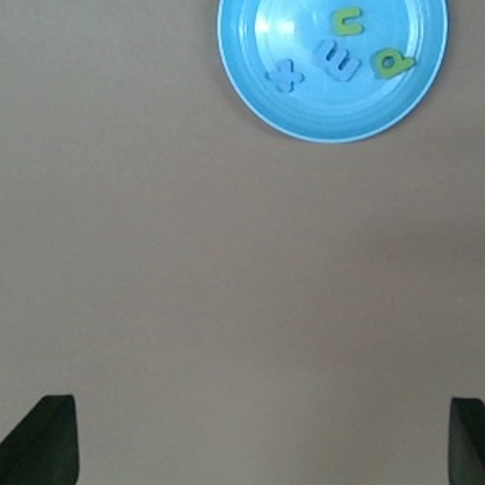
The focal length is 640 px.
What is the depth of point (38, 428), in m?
0.132
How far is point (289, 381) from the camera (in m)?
0.644
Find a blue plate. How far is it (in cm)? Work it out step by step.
Location: (332, 17)
Edge pixels: (218, 24), (446, 24)
Size in pixels = 446 - 218 = 228 px
True size ≈ 19.9 cm
Depth = focal length × true size / size in pixels = 640 × 19.9 / 228 = 55.9 cm
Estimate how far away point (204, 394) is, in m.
0.651
